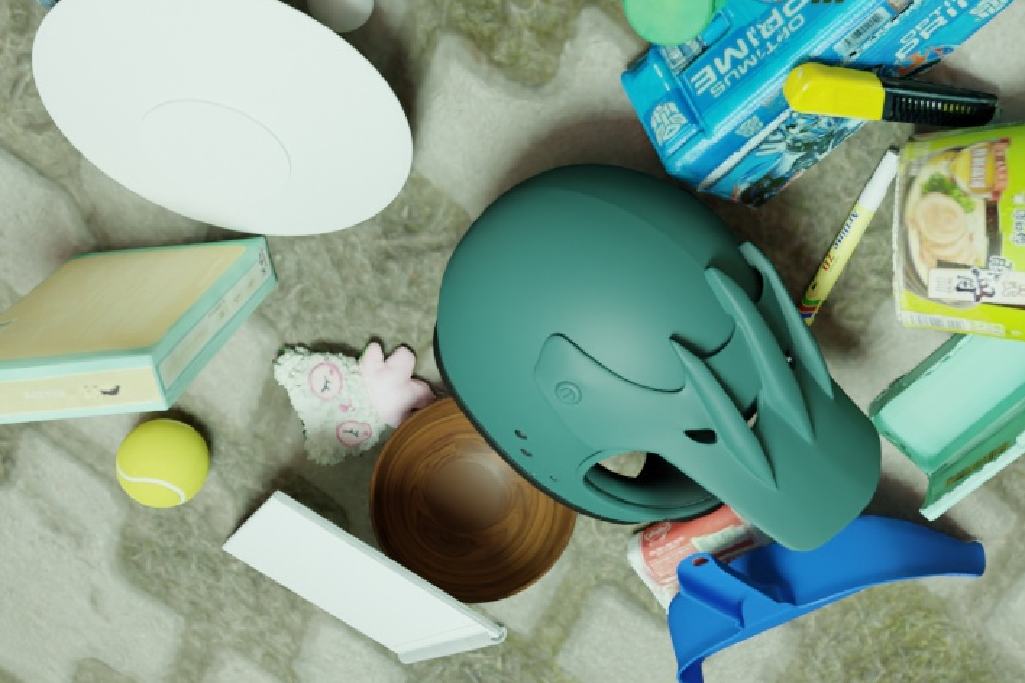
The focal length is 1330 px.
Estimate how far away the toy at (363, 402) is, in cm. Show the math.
Edge pixels: (293, 410), (415, 357)
Physical size parallel to the image plane ≈ 9.6 cm
Size in the image = sqrt((415 - 293)^2 + (410 - 357)^2) = 133 px
Distance = focal length * physical size / size in the image = 1330 * 9.6 / 133 = 96.0 cm
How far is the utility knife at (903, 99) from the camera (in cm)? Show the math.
Edge pixels: (784, 84), (997, 110)
Physical size parallel to the image plane ≈ 12.7 cm
Size in the image = sqrt((997 - 784)^2 + (110 - 84)^2) = 215 px
Distance = focal length * physical size / size in the image = 1330 * 12.7 / 215 = 78.6 cm
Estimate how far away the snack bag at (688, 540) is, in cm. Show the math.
Edge pixels: (640, 579), (737, 513)
Physical size parallel to the image plane ≈ 8.8 cm
Size in the image = sqrt((737 - 640)^2 + (579 - 513)^2) = 117 px
Distance = focal length * physical size / size in the image = 1330 * 8.8 / 117 = 100.0 cm
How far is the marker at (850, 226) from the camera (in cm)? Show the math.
Edge pixels: (899, 148), (802, 317)
Physical size parallel to the image plane ≈ 12.9 cm
Size in the image = sqrt((899 - 802)^2 + (317 - 148)^2) = 195 px
Distance = focal length * physical size / size in the image = 1330 * 12.9 / 195 = 88.0 cm
